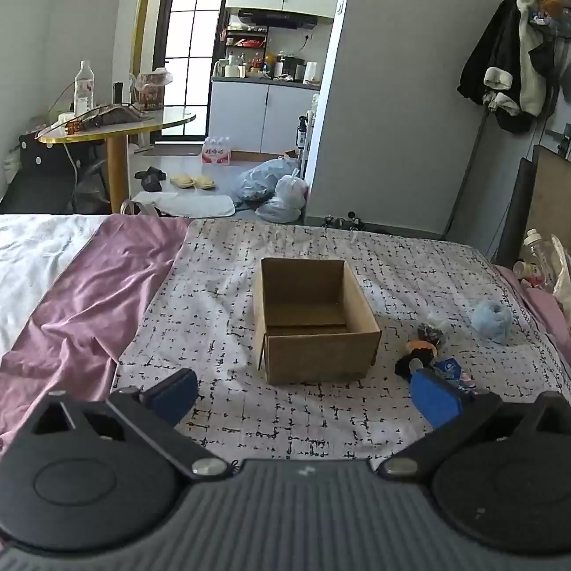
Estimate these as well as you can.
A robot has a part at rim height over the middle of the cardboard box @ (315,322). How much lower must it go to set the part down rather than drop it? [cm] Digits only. 10.0
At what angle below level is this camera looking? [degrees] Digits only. 36
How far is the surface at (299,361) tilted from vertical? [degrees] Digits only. 2
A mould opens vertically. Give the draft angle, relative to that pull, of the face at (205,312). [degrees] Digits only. 90
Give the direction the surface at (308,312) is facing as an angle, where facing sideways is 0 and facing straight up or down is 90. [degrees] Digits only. 88
